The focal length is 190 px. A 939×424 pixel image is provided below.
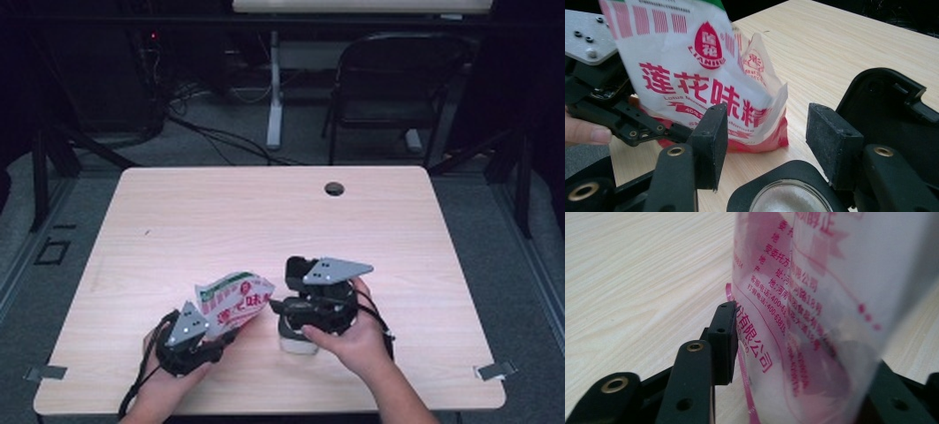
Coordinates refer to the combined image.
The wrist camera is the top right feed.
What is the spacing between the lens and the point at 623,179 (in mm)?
245

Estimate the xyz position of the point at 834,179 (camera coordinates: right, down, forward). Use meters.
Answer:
(0.033, 0.029, 0.076)

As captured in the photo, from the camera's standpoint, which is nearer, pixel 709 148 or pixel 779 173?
pixel 709 148

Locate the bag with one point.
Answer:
(697, 80)

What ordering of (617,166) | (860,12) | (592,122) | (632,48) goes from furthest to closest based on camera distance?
1. (860,12)
2. (617,166)
3. (592,122)
4. (632,48)

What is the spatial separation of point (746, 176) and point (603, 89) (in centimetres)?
17.0

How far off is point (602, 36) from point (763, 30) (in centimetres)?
38.7

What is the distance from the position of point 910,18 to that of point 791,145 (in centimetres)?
183.8

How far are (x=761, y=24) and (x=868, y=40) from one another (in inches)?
9.90

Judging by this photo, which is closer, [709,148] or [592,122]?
[709,148]

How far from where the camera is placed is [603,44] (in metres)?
0.136

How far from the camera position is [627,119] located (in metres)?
0.177

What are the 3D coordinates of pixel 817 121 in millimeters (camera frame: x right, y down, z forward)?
(31, 7, 90)

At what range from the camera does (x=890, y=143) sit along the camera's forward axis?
102mm

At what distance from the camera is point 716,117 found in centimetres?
8.4

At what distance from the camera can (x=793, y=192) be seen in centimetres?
14.0

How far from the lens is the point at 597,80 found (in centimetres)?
15.2

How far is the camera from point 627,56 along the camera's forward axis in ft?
0.430
